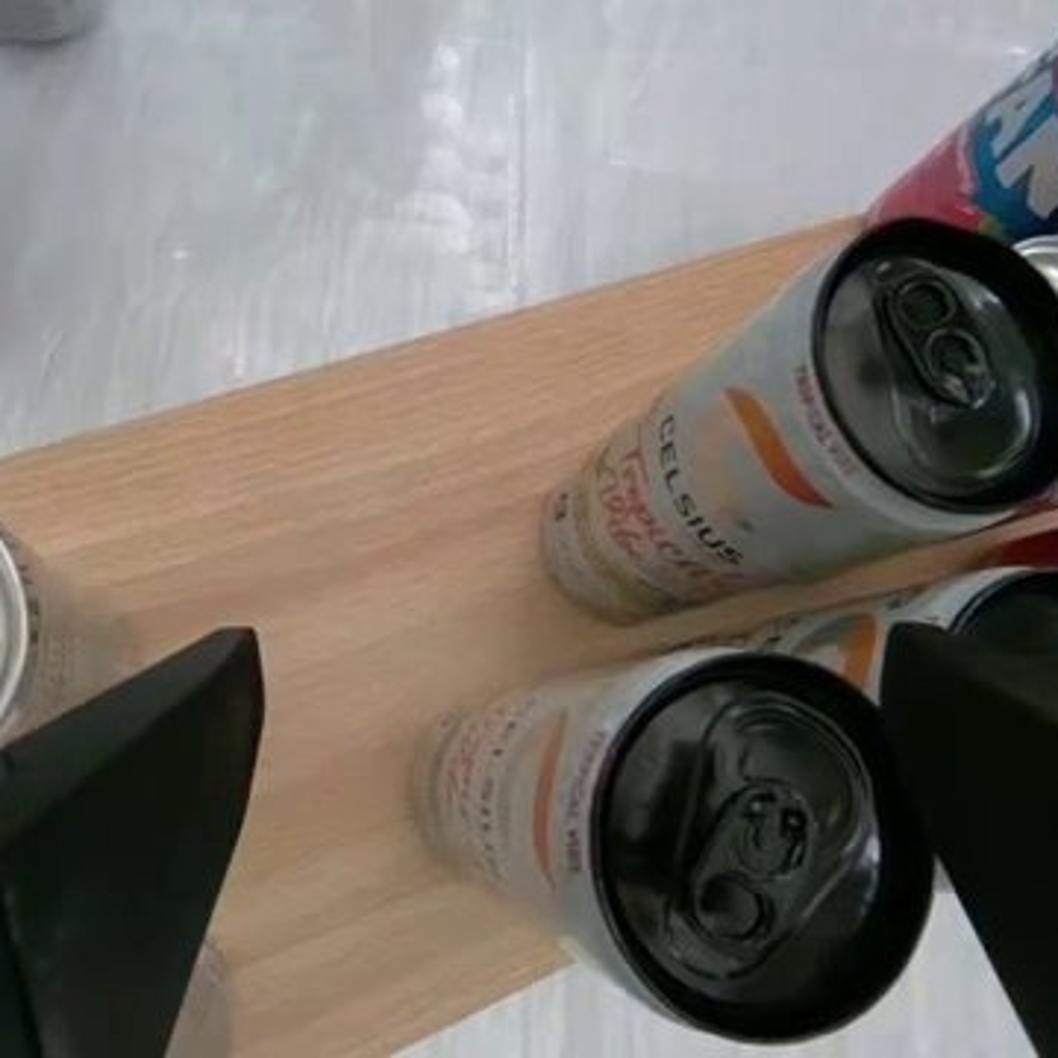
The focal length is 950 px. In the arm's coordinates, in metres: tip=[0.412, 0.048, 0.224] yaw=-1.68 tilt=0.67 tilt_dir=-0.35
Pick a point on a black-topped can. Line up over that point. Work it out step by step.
Black-topped can: pixel (739, 824)
Going straight down, the gripper lands at: (399, 764)
Offset right in the picture ≈ 0.035 m
Offset up in the picture ≈ -0.015 m
Picture right, in the arm's axes = (cos(yaw), sin(yaw)) = (cos(-1.68), sin(-1.68)) = (-0.109, -0.994)
Picture up, in the arm's axes = (-sin(yaw), cos(yaw)) = (0.994, -0.109)
Move = offset right × picture right + offset up × picture up = 0.035 × (-0.109, -0.994) + (-0.015) × (0.994, -0.109) = (-0.019, -0.033) m
New position = tip + move = (0.412, 0.048) + (-0.019, -0.033) = (0.393, 0.015) m
Distance to move = √((-0.019)² + (-0.033)²) = 0.038 m
Lined up already (within 0.02 m)? 0.038 ≥ 0.02, so no
